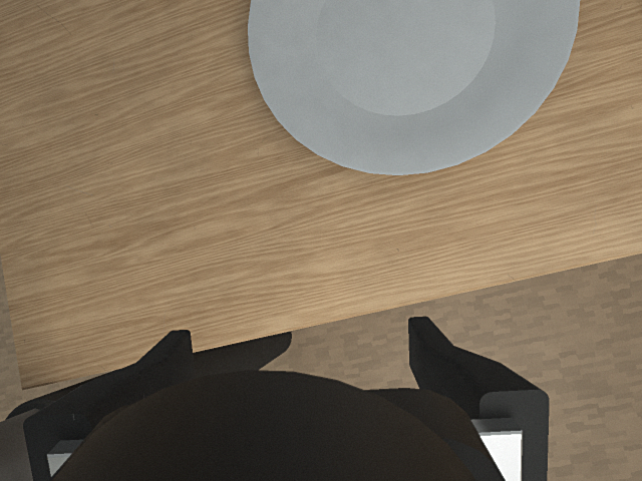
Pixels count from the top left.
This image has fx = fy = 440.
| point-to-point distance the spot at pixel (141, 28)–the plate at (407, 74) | 0.240 meters |
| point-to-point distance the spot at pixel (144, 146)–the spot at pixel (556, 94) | 0.332 meters |
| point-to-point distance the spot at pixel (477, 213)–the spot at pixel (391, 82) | 0.121 meters |
